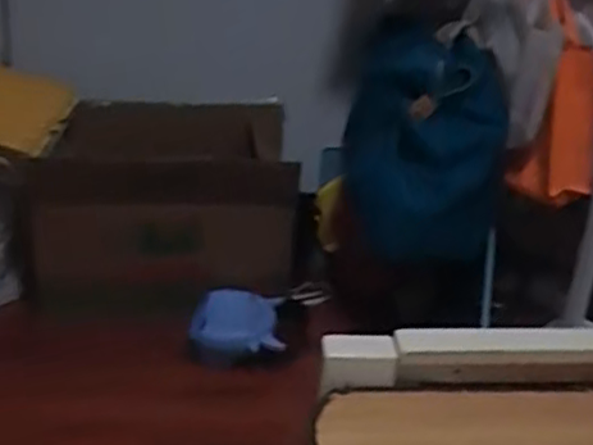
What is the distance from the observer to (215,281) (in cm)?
183.0

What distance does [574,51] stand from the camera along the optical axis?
1472 mm

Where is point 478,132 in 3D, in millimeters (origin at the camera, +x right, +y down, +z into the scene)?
(350, -172, 1479)

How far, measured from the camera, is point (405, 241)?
1.607m

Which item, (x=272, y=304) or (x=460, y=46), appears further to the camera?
(x=272, y=304)

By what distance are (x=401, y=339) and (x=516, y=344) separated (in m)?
0.162

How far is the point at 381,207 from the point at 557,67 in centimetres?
44.8

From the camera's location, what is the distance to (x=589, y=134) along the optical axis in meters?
1.549

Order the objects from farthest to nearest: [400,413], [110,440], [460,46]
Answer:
1. [460,46]
2. [110,440]
3. [400,413]

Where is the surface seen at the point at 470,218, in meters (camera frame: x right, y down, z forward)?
(0.365, -0.008, 1.611)

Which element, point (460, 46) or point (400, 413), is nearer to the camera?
point (400, 413)

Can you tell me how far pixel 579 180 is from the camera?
1.609 meters

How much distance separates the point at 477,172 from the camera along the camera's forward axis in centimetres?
153.2

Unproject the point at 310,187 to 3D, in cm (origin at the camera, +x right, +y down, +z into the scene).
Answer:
(3.8, -9.3, 209.1)

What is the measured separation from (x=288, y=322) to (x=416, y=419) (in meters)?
0.792

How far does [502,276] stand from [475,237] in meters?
0.360

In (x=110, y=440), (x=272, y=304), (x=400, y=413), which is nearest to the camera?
(x=400, y=413)

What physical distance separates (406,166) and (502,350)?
1.912ft

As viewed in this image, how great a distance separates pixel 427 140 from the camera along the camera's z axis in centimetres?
150.9

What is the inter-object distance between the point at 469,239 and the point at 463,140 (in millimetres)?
257

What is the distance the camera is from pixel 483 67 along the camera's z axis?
57.07 inches

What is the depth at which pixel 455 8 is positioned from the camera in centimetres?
192.3

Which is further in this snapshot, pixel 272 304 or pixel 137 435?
pixel 272 304
